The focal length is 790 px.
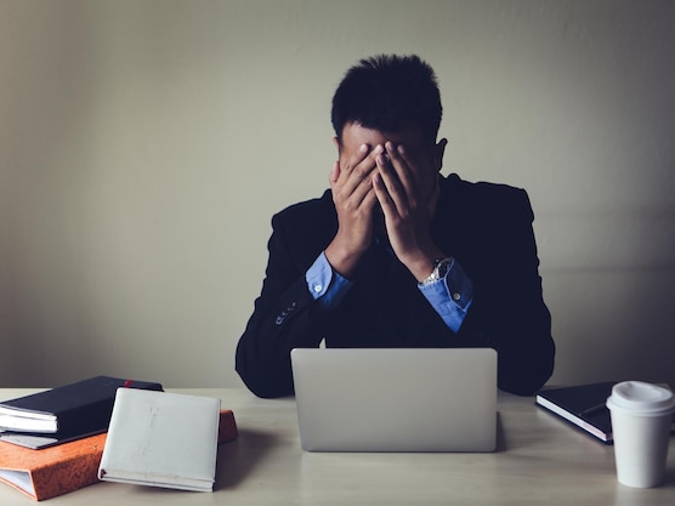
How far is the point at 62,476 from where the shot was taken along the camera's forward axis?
117 cm

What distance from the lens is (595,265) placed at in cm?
248

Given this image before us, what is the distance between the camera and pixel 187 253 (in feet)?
8.50

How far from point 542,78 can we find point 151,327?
1.49m

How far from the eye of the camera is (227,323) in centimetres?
263

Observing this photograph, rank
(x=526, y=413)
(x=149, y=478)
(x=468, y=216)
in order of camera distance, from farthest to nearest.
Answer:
(x=468, y=216) > (x=526, y=413) > (x=149, y=478)

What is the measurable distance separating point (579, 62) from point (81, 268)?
1.71m

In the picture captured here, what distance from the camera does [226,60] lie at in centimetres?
248

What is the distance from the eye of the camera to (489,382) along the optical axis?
1207 millimetres

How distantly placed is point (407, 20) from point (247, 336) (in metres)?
1.19

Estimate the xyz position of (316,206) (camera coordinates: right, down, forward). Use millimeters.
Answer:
(-52, -113, 1952)

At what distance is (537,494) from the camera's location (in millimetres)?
1130

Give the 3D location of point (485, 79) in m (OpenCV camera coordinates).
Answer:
(0.45, -0.53, 2.41)

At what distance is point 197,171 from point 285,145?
30 centimetres

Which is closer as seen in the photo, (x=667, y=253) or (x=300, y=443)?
(x=300, y=443)

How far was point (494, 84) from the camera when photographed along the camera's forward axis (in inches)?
94.8

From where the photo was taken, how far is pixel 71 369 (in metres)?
2.71

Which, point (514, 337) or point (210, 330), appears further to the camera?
point (210, 330)

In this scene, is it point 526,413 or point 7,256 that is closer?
point 526,413

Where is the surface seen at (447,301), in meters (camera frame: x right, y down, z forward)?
(0.23, 0.10, 1.63)

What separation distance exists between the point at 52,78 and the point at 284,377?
4.82 feet

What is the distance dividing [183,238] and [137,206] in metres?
0.18

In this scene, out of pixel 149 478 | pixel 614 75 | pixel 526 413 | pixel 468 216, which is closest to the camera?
pixel 149 478
